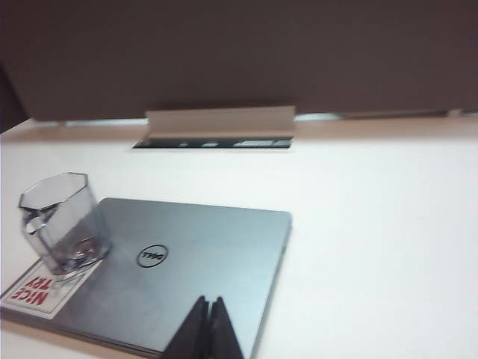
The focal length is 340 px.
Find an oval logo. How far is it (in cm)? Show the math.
Pixel: (151, 256)
Edge pixels: (137, 263), (166, 249)
Span in the image = sqrt((166 - 137)^2 + (263 - 249)^2) = 32 px
True span ≈ 4.0 cm
Distance = focal length * true span / span in the image = 340 * 4.0 / 32 = 42.5 cm
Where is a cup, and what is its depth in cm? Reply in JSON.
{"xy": [63, 223], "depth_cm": 39.0}
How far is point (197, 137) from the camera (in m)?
0.81
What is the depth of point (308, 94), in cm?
74.2
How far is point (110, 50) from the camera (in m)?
0.81
